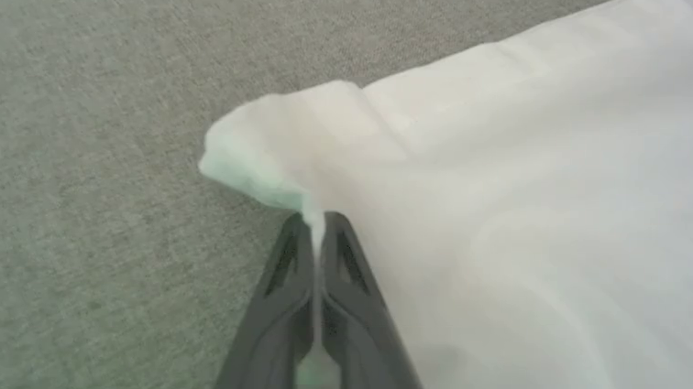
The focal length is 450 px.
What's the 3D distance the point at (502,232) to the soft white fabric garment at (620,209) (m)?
0.039

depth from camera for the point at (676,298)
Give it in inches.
4.9

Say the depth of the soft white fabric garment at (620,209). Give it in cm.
13.4

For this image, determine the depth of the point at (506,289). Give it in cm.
11.8

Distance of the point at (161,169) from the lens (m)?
0.118

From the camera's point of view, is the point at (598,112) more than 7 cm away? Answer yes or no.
Yes.

